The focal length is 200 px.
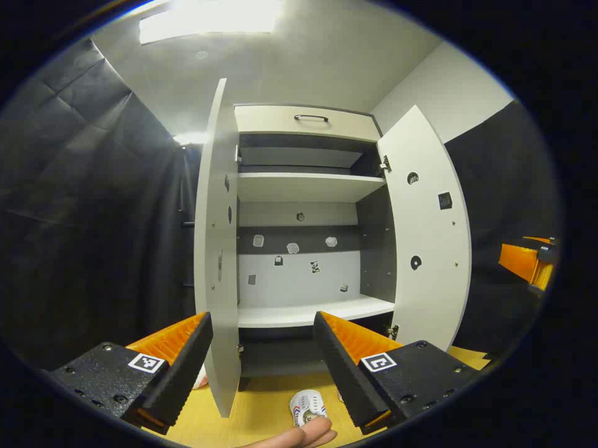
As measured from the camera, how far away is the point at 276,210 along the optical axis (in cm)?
16.5

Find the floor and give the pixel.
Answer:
[263, 410]

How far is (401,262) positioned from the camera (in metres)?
0.114

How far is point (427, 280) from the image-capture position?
0.089 m

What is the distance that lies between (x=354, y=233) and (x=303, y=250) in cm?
5.0

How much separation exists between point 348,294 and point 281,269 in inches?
2.55

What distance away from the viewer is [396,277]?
118mm

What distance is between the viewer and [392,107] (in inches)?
16.56

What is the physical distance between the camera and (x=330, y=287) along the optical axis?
6.28 inches

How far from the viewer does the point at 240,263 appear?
15.0 centimetres

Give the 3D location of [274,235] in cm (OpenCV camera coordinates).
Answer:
(-2.0, 1.1, 16.0)

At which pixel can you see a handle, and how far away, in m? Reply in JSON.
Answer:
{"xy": [310, 117], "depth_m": 0.138}

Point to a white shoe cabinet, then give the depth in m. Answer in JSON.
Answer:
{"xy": [306, 186], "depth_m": 0.137}

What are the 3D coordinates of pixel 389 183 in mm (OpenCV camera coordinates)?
(65, -31, 128)

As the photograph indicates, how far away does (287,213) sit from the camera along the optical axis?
16.6 centimetres

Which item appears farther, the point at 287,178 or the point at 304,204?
the point at 304,204

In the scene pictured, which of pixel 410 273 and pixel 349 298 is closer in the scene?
pixel 410 273

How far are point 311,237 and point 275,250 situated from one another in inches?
1.27

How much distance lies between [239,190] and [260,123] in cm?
5.9
